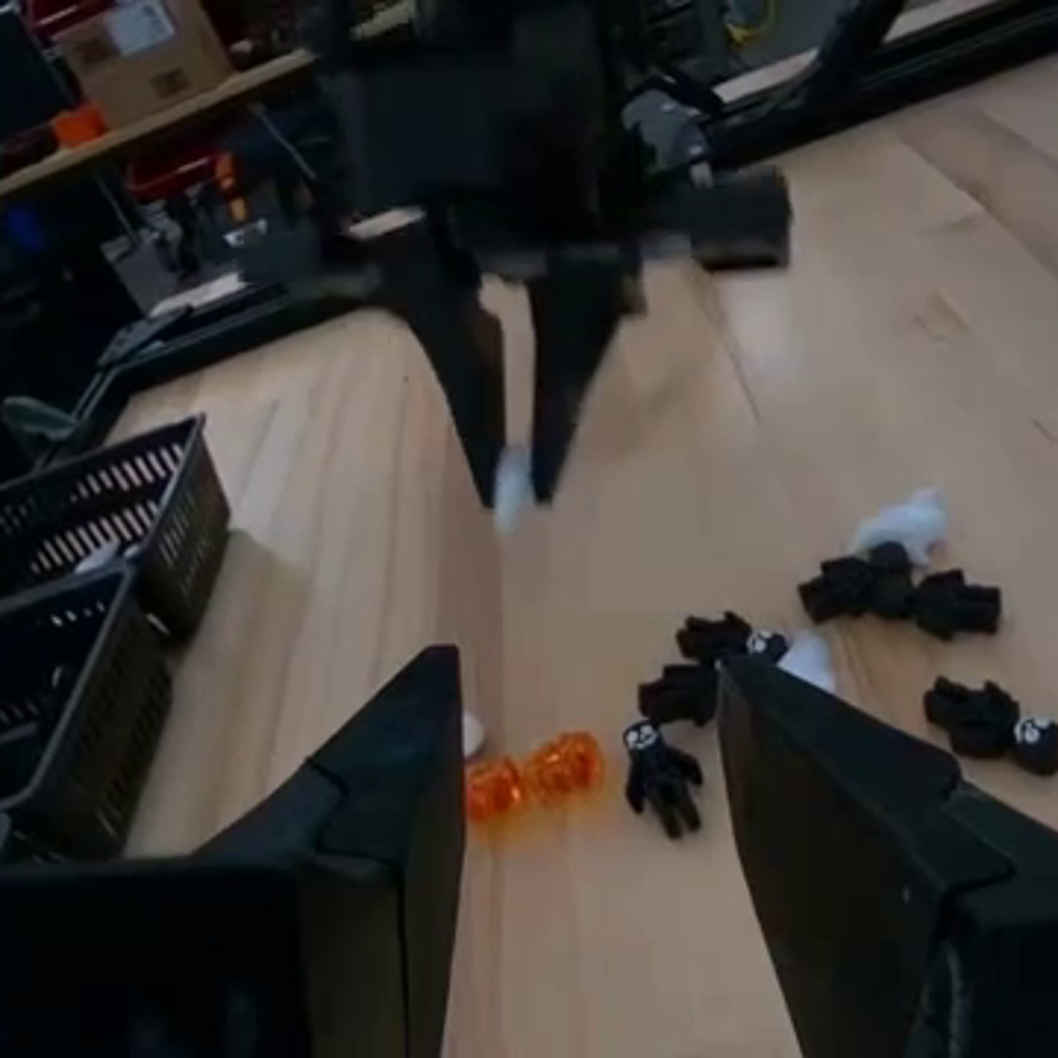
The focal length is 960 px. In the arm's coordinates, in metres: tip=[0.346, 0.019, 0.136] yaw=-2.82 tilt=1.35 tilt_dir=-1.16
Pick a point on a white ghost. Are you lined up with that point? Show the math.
White ghost: pixel (912, 524)
Where the gripper would land if it went straight down: below the image
Gap right in the image ≈ 0.064 m
Gap up in the image ≈ 0.170 m
Image right, in the arm's axes = (cos(yaw), sin(yaw)) = (cos(-2.82), sin(-2.82)) = (-0.949, -0.316)
Image up, in the arm's axes = (-sin(yaw), cos(yaw)) = (0.316, -0.949)
Move = gap right × image right + gap up × image up = 0.064 × (-0.949, -0.316) + 0.170 × (0.316, -0.949) = (-0.007, -0.182) m
New position = tip + move = (0.346, 0.019) + (-0.007, -0.182) = (0.339, -0.163) m
Distance to move = √((-0.007)² + (-0.182)²) = 0.182 m
Lined up (within 0.02 m)? 0.182 ≥ 0.02, so no
